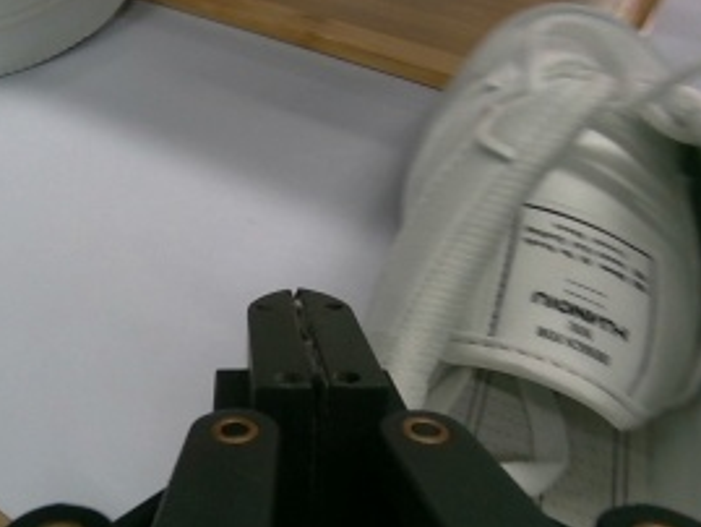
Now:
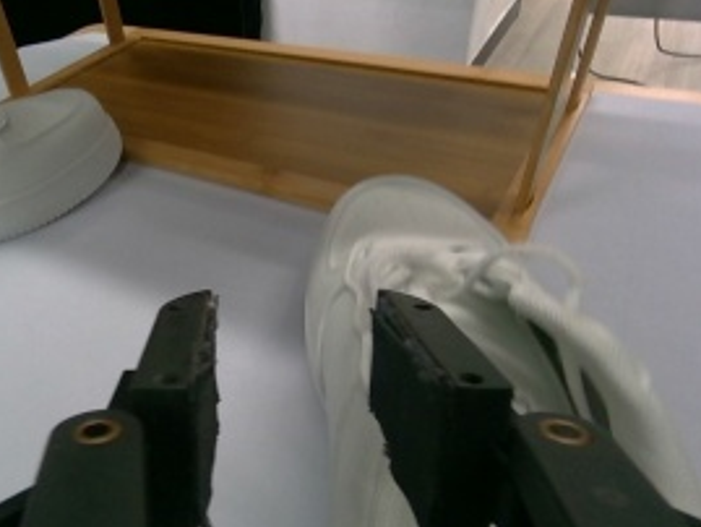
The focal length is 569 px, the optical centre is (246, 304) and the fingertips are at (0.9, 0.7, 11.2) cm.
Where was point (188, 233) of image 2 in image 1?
[218, 85]
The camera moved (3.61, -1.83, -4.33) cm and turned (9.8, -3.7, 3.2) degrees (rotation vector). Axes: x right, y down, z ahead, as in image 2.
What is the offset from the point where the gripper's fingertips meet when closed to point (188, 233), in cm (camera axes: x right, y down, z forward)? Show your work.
Same point in image 1: (218, 85)
Lens distortion: small
Without the rotation = (218, 85) rotated by (-9.8, 3.7, -3.2) degrees = (246, 192)
Shift in x = 246 - 188 = 58 px
Pixels from centre = 246 - 246 = 0 px
Depth = (focal length * move right - pixels from centre * move ahead) / shift = (569 * 3.61 - 0 * (-4.33)) / 58 = (2054.09 - 0) / 58 = 2054.09 / 58 = 35.4 cm
Right of the camera = (x - centre x) * depth / focal length = (188 - 246) * 35.4 / 569 = -3.6 cm
Down from the camera = (y - centre y) * depth / focal length = (233 - 304) * 35.4 / 569 = -4.4 cm
From the fingertips = (right, down, depth) - fingertips = (-3.6, -4.4, 35.4) - (0.9, 0.7, 11.2) = (-4.5, -5.1, 24.2) cm
Between the fingers? no
